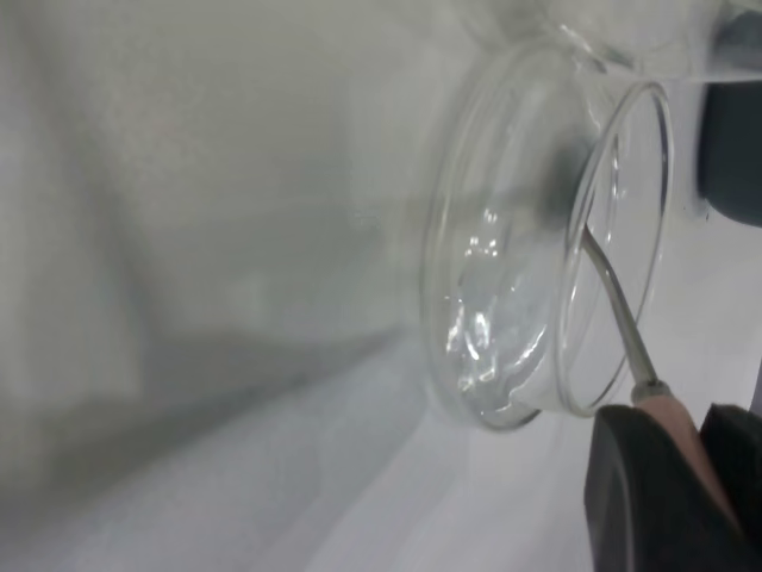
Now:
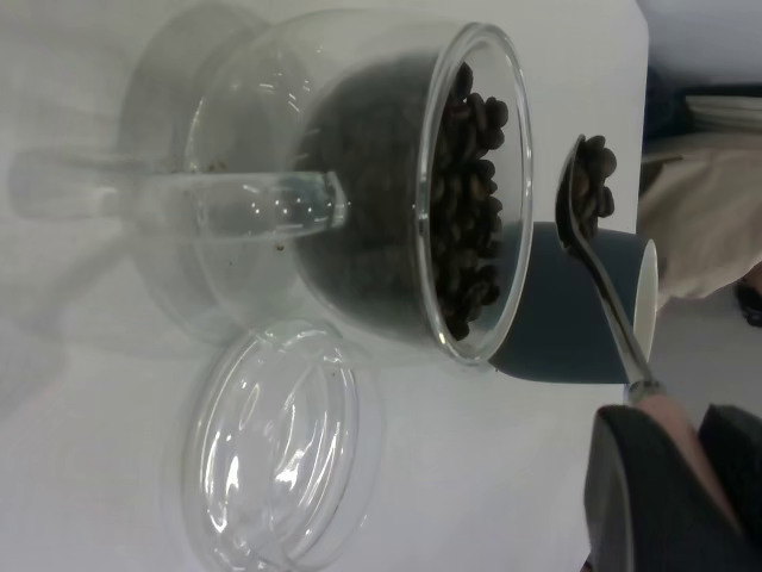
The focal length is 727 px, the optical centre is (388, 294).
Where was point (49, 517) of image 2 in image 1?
[278, 276]
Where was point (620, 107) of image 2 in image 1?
out of view
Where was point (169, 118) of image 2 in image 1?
out of view
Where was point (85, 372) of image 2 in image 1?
[333, 39]
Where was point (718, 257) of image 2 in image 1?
out of view
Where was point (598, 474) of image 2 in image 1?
on the gripper
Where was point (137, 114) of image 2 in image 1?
out of view
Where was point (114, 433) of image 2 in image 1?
[364, 162]
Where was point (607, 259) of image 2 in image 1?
out of view
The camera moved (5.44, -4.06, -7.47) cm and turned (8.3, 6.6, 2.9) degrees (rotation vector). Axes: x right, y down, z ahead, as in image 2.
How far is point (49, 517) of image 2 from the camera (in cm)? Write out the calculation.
In image 1: (278, 276)
Lens distortion: small
With the camera's turn undone = (278, 276) rotated by (-8.3, -6.6, -2.9) degrees = (191, 391)
Disparity in x = 191 - 49 = 142 px
Pixels from centre = 191 - 388 = -197 px
Depth = (focal length × move right - pixels from centre × move ahead) / disparity = (727 × 5.44 - (-197) × (-7.47)) / 142 = (3954.88 - 1471.59) / 142 = 2483.29 / 142 = 17.5 cm
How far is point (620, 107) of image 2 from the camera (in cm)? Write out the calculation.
In image 1: out of view, so can't triangulate
Estimated depth ≈ 78.5 cm
